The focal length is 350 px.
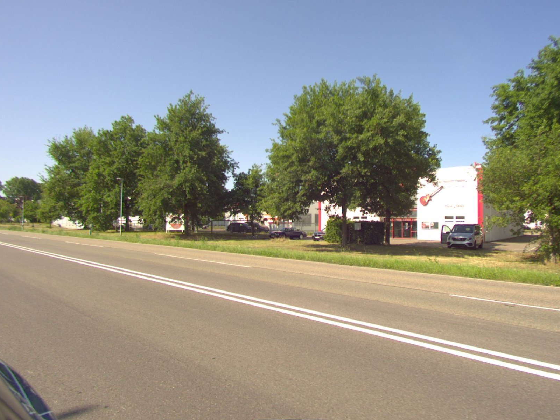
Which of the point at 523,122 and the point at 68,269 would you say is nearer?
the point at 68,269

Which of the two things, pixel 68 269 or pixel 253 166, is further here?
pixel 253 166

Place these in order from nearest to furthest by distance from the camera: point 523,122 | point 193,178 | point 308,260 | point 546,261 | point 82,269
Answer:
point 82,269
point 308,260
point 546,261
point 523,122
point 193,178

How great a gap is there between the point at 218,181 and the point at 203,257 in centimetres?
2551

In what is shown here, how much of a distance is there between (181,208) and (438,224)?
93.7 feet

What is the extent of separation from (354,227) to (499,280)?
22.3m

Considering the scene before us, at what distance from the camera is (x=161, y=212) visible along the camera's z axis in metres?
35.5

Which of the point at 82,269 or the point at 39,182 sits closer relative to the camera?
the point at 82,269

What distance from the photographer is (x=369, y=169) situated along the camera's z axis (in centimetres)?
1799

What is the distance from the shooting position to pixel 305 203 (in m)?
20.3

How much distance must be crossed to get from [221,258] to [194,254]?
2.81 metres

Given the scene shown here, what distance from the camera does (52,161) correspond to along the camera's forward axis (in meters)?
53.9

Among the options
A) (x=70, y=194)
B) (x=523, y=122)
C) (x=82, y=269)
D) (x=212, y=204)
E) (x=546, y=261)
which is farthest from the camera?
(x=70, y=194)

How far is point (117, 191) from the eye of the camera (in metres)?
41.7

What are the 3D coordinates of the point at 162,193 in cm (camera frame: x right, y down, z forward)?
(-1074, -150, 3255)

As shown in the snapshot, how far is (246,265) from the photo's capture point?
11.9 metres

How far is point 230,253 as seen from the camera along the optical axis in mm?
16828

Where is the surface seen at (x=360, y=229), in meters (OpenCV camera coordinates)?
(6.50, 1.50, 27.84)

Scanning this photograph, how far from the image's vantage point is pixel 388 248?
85.3 feet

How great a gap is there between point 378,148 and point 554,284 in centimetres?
1209

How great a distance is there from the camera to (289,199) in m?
20.0

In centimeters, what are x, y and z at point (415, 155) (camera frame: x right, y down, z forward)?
(736, -284, 1865)

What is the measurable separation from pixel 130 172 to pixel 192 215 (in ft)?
38.1
